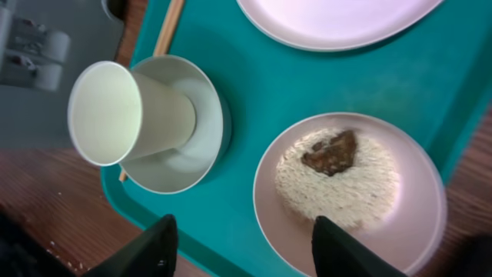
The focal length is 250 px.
Input: what in-plane offset gets the end effector aligned with the white cup at (132, 119) in the wrist cam view
In m, please. Return JSON. Count left and down as positive.
Output: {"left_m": 0.078, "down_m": -0.010}
Input: The gripper should point straight at the big teal serving tray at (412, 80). How far must it move in each in-plane direction? In m, please. Return JSON. Use signs: + is left and down.
Output: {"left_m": -0.130, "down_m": -0.032}
Input: What is the current distance between the fingertips and the white plate at (317, 25)? In m, please. Return JSON.
Output: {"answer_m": 0.176}
Input: How far is the white cup at (132, 119) in front of your fingers, counting only the gripper's forward direction? In m, please. Return JSON.
Output: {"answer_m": 0.091}
